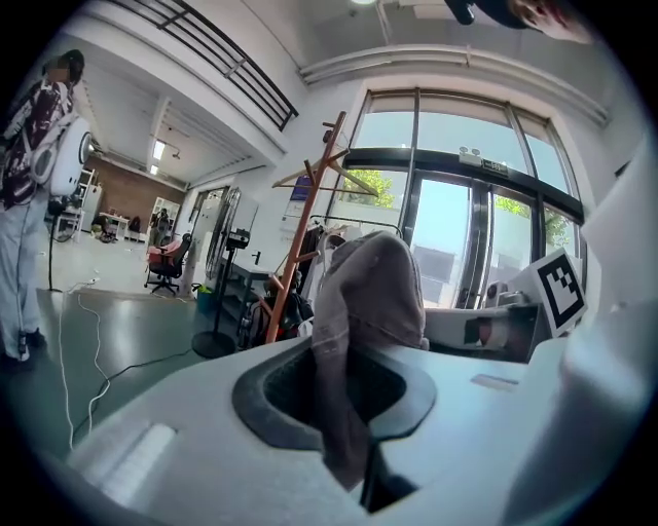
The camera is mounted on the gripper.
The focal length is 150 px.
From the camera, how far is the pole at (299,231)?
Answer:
Roughly 52 centimetres
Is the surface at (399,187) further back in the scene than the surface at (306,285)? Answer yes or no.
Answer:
Yes
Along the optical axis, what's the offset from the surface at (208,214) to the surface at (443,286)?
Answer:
Roughly -82 centimetres
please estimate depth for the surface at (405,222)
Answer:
Roughly 157 centimetres
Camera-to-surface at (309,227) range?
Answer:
Roughly 144 centimetres
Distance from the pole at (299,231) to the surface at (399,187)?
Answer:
Roughly 171 centimetres
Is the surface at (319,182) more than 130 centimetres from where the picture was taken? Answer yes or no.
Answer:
No
